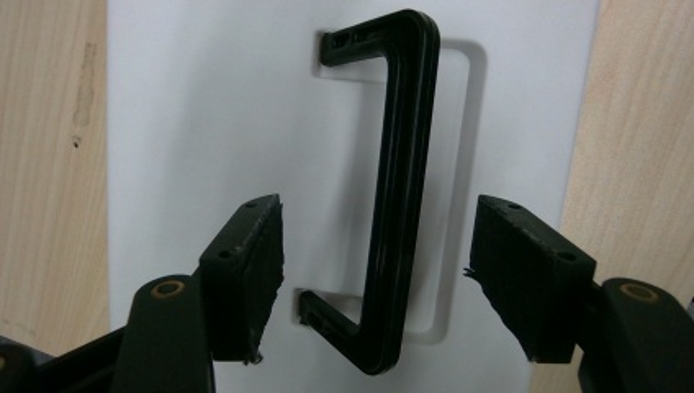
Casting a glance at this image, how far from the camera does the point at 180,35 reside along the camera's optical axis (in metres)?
0.13

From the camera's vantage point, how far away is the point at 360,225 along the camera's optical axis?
13.5cm

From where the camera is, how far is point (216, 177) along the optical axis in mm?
140

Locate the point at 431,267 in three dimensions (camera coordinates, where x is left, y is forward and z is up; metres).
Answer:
(-0.033, 0.139, -0.028)

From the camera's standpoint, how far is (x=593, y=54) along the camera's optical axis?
5.53 inches

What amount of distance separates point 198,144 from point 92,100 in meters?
0.08

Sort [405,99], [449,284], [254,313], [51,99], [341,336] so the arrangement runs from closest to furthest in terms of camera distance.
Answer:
[254,313] < [405,99] < [341,336] < [449,284] < [51,99]

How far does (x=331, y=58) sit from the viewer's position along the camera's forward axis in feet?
0.40

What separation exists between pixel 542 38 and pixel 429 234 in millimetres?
81

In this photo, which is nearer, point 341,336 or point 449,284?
point 341,336

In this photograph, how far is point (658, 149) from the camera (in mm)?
143

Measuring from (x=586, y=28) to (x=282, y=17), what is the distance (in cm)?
10.7

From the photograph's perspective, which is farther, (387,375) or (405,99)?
(387,375)

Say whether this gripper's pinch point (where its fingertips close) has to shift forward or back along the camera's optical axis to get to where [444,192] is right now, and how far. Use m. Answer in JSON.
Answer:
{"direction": "forward", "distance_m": 0.022}

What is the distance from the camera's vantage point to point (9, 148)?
18.2cm

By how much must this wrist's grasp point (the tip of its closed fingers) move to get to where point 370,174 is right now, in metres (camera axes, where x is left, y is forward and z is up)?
(0.001, 0.019, 0.016)

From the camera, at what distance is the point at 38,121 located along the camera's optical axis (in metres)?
0.18

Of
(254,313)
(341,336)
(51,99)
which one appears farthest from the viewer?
(51,99)

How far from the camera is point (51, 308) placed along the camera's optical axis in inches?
7.72

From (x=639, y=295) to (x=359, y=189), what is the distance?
8.7 cm

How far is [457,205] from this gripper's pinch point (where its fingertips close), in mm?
39

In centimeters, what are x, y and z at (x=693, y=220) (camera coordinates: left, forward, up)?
(-14.3, 14.6, -1.0)

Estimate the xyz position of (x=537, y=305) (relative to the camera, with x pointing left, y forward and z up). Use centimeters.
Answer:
(-4.0, 7.4, -2.3)

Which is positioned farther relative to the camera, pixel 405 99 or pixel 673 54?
pixel 673 54

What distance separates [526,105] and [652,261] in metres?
0.09

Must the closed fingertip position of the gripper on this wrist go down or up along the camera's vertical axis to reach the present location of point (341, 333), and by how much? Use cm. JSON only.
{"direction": "down", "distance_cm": 3.8}

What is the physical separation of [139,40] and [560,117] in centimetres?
16.0
